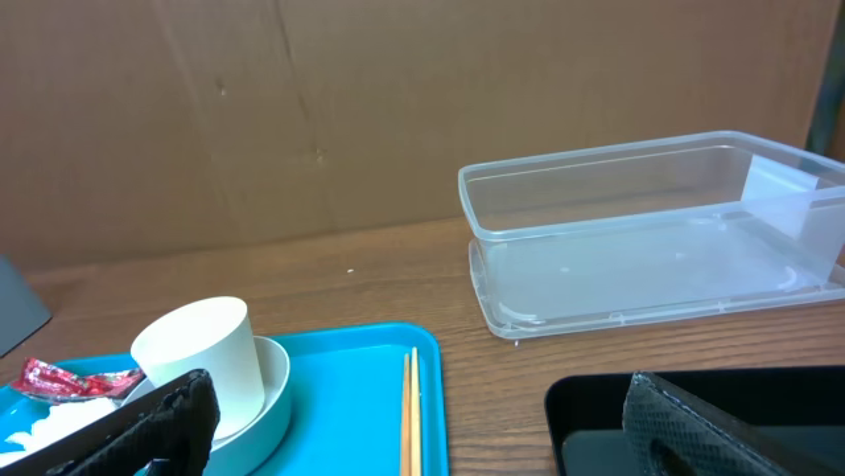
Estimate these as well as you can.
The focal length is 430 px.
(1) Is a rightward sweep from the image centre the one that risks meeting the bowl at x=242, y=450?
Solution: no
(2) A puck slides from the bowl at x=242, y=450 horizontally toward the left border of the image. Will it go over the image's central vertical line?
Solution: no
